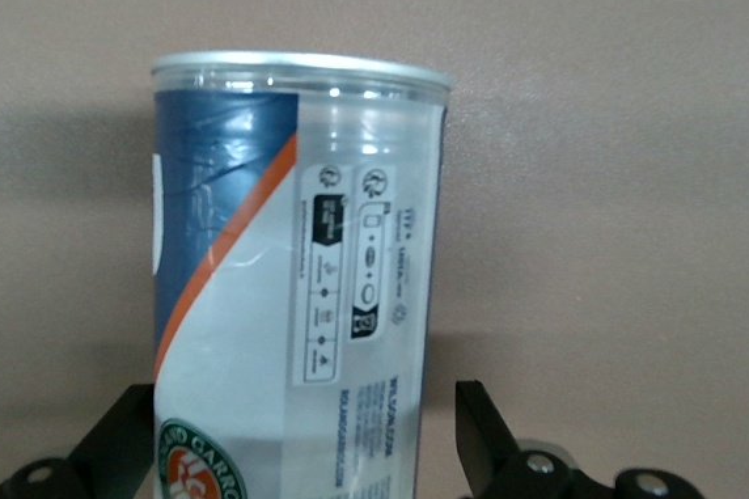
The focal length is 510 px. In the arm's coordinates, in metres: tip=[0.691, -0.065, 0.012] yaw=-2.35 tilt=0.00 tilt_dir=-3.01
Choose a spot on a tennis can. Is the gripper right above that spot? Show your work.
Tennis can: pixel (299, 286)
Where the gripper would land: (307, 392)
Gap right in the image ≈ 0.002 m
Gap up in the image ≈ 0.051 m
Image right, in the arm's axes = (cos(yaw), sin(yaw)) = (cos(-2.35), sin(-2.35)) = (-0.703, -0.711)
Image up, in the arm's axes = (-sin(yaw), cos(yaw)) = (0.711, -0.703)
Move = gap right × image right + gap up × image up = 0.002 × (-0.703, -0.711) + 0.051 × (0.711, -0.703) = (0.035, -0.037) m
Target = tip + move = (0.691, -0.065) + (0.035, -0.037) = (0.726, -0.102) m
Distance to move = √(0.035² + (-0.037)²) = 0.051 m
Lined up (within 0.02 m)? 0.051 ≥ 0.02, so no
